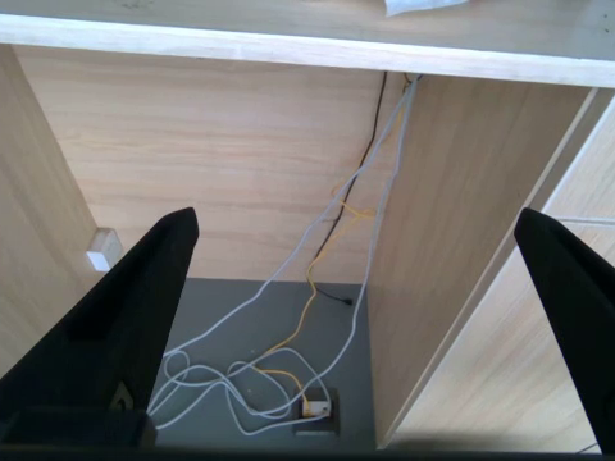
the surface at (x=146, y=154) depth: 40.6 in
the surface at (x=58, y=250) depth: 40.8 in
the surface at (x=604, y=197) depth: 13.7 in
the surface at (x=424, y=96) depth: 30.7 in
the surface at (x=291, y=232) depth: 47.0 in
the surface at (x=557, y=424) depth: 31.1 in
